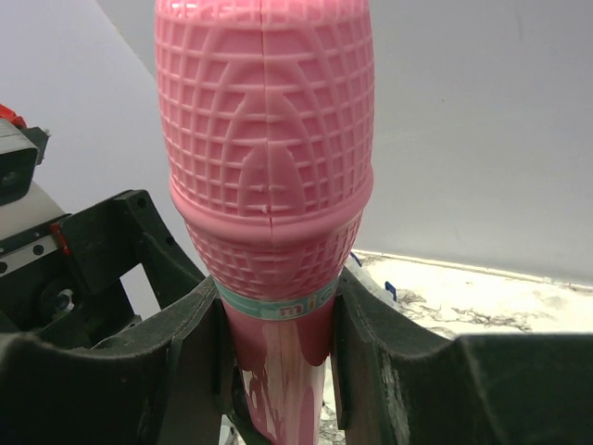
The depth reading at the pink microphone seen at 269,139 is six centimetres.
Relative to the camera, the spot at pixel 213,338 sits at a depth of nine centimetres.
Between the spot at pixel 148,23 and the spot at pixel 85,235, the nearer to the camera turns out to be the spot at pixel 85,235.
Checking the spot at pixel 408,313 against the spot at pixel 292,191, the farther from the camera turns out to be the spot at pixel 408,313.
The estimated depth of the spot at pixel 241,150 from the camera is six centimetres.
